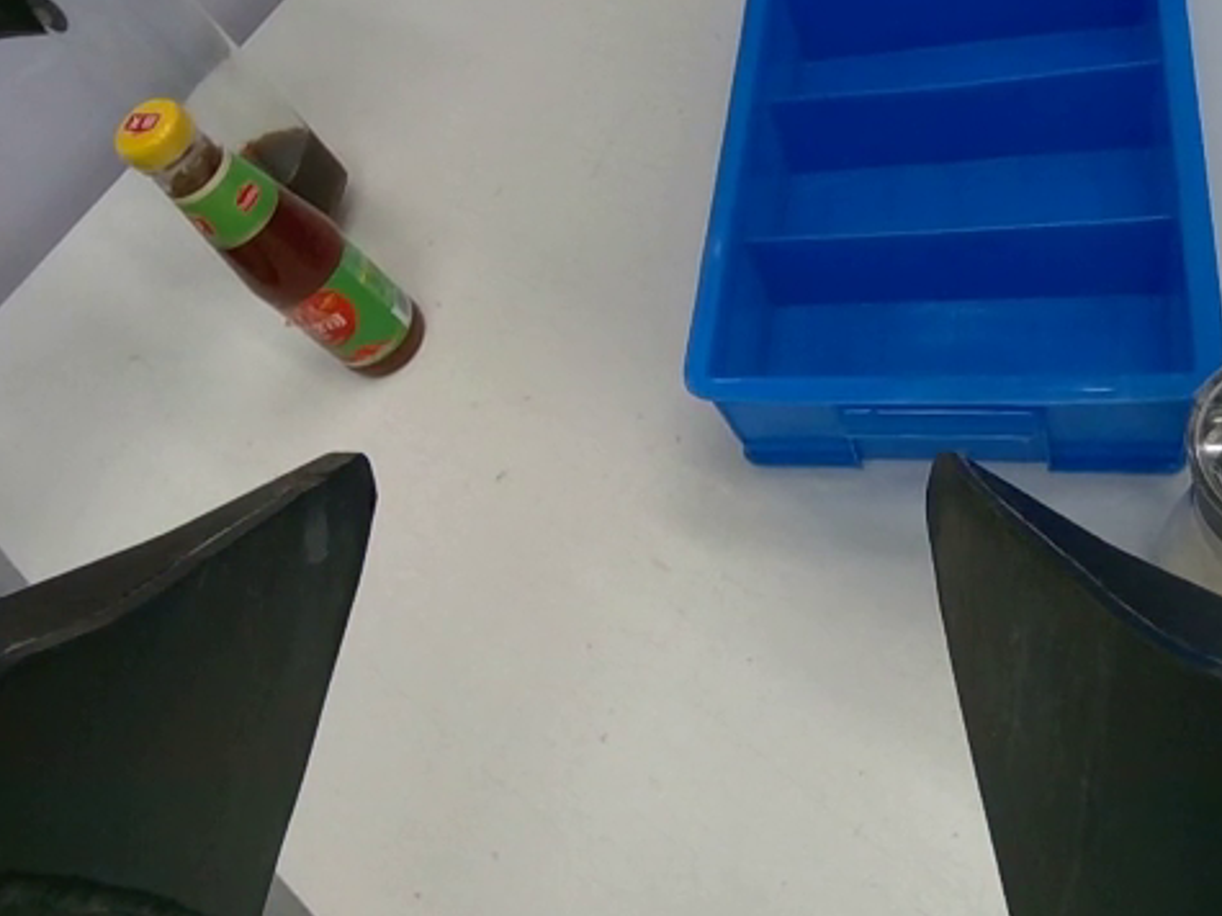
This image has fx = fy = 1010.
1. With the gripper opened to 0.9 inches, will the red sauce bottle located at (x=281, y=245) fit between the fingers? Write 1 for yes and 0 for no.
0
2. What's the biggest dimension of the red sauce bottle located at (x=281, y=245)? Tell me briefly.
The longest side of the red sauce bottle located at (x=281, y=245) is approximately 7.5 inches.
